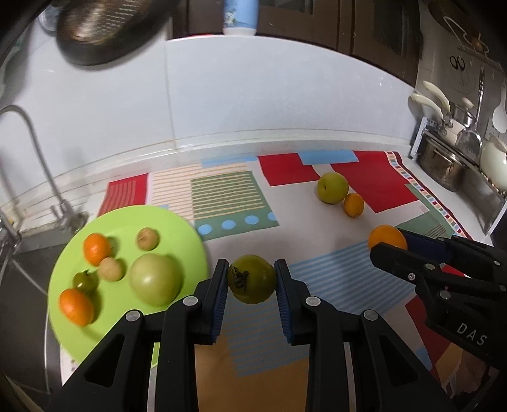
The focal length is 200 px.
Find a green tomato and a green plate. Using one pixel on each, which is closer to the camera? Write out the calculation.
Green tomato: at (252, 279), depth: about 10.4 cm
Green plate: at (177, 222), depth: about 22.8 cm
Comparison: 10.4 < 22.8
Closer: green tomato
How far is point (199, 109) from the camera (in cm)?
29.5
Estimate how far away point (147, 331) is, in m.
0.06
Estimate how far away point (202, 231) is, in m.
0.24
